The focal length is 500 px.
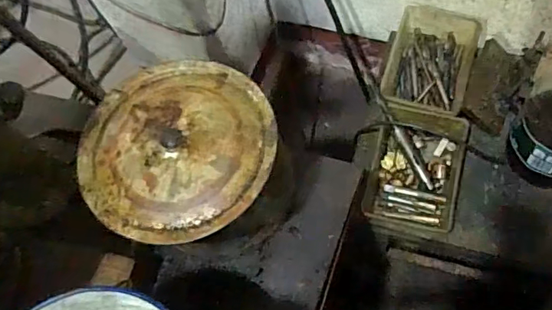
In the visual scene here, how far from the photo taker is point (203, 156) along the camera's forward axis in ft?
2.176

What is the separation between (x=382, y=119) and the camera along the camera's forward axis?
1.018 m

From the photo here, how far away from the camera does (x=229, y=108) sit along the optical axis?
688mm

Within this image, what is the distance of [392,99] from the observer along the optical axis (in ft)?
3.473

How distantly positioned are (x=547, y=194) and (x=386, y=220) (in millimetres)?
354

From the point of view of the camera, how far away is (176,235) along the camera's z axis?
24.73 inches

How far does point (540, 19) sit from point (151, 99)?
0.950 m

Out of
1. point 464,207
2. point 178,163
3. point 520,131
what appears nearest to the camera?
point 178,163

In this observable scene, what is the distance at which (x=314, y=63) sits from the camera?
5.330ft

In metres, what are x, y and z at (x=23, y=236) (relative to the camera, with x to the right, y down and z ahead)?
(-0.356, 0.119, 0.771)

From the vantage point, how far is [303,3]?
140.6 cm

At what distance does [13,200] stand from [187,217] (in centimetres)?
27.6

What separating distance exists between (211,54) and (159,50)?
156 millimetres

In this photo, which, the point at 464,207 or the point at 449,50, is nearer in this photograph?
the point at 464,207

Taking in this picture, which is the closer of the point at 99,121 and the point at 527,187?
the point at 99,121

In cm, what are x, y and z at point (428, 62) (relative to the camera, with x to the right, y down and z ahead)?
(34.7, -21.2, 111.1)

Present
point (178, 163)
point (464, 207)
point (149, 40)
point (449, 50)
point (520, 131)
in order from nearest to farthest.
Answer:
1. point (178, 163)
2. point (520, 131)
3. point (464, 207)
4. point (449, 50)
5. point (149, 40)

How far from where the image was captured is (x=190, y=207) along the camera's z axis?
64.0cm

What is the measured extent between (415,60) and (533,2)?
318 mm

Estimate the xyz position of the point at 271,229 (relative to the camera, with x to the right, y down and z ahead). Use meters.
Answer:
(-0.006, 0.120, 0.803)

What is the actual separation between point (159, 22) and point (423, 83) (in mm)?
633

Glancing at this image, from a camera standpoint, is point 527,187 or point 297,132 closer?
point 527,187

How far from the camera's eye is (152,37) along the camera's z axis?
1328 millimetres
